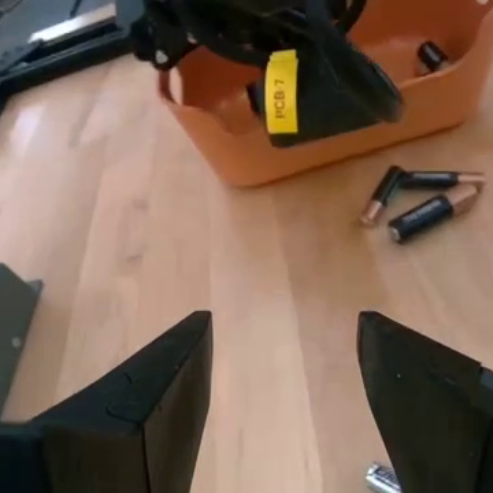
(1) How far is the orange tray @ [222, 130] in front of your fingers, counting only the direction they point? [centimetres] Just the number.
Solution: 15.9
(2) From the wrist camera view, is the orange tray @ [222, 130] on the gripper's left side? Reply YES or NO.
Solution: YES
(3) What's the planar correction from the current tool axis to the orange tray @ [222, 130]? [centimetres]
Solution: left: 2.8, up: 3.4
